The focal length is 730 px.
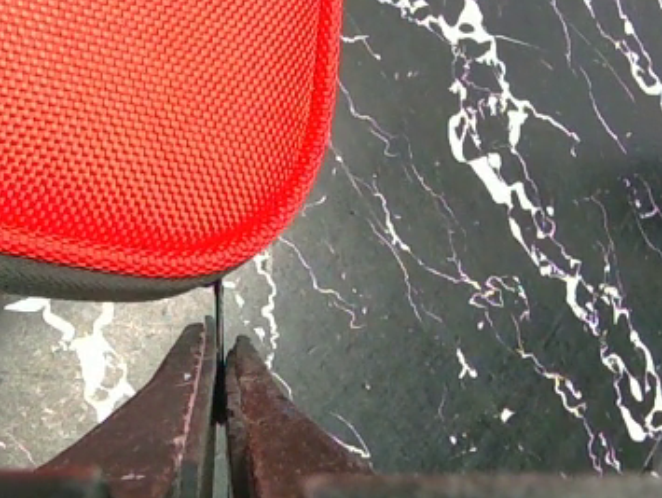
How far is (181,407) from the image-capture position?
3.97 inches

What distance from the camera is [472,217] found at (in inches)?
12.97

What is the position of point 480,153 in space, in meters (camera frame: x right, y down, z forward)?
(0.064, -0.042, 0.334)

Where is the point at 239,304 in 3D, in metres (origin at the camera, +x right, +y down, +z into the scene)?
(-0.032, 0.019, 0.253)

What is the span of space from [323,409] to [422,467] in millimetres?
57

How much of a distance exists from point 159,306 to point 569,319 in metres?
0.215

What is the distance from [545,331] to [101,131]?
0.276 m

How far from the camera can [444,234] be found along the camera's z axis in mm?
318

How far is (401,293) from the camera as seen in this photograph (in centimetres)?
30.1

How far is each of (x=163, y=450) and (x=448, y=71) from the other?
0.269m

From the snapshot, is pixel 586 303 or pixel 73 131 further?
pixel 586 303

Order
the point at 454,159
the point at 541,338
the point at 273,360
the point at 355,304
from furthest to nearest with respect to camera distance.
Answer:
the point at 541,338, the point at 454,159, the point at 355,304, the point at 273,360

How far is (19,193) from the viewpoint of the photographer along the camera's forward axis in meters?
0.113

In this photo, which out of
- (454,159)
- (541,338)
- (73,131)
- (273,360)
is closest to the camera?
(73,131)

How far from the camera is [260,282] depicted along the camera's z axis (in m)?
0.259

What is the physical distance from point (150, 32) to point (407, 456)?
0.216 meters

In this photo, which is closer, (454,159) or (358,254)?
(358,254)

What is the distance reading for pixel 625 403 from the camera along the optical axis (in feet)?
1.287

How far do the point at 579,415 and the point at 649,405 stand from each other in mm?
61

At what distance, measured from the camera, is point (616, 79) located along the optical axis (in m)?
0.402

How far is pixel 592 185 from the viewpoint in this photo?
385 millimetres

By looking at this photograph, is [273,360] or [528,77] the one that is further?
[528,77]

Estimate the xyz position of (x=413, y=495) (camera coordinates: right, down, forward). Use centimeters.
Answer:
(0.4, 1.1, 3.4)
